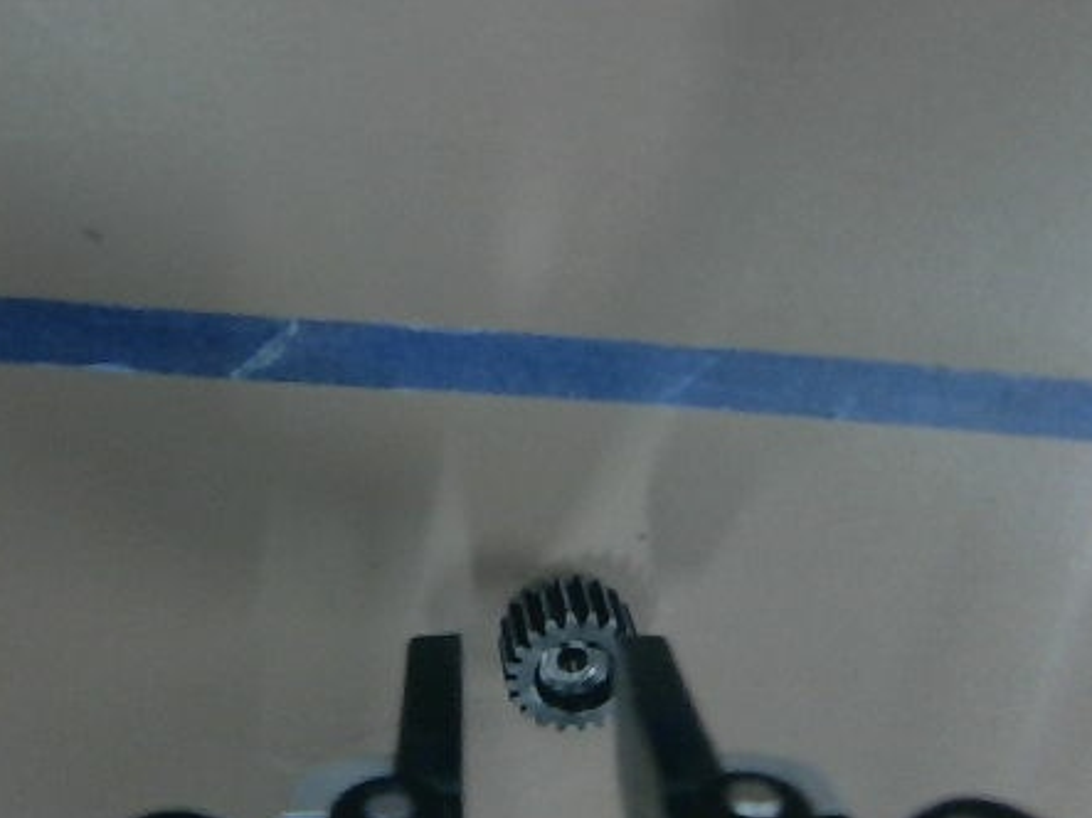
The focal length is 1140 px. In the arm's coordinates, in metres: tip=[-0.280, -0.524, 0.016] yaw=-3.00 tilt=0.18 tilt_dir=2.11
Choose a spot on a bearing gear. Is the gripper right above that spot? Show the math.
Bearing gear: pixel (573, 651)
Where the gripper would land: (529, 668)
Error right in the image: about 0.008 m
Error up in the image: about -0.001 m
Image right, in the arm's axes = (cos(yaw), sin(yaw)) = (cos(-3.00), sin(-3.00)) = (-0.990, -0.141)
Image up, in the arm's axes = (-sin(yaw), cos(yaw)) = (0.141, -0.990)
Move = error right * image right + error up * image up = 0.008 * (-0.990, -0.141) + (-0.001) * (0.141, -0.990) = (-0.008, 0.000) m
Target = tip + move = (-0.280, -0.524) + (-0.008, 0.000) = (-0.288, -0.524) m
Length of the move = sqrt((-0.008)^2 + 0.000^2) = 0.008 m
Lined up (within 0.02 m)? 0.008 < 0.02, so yes
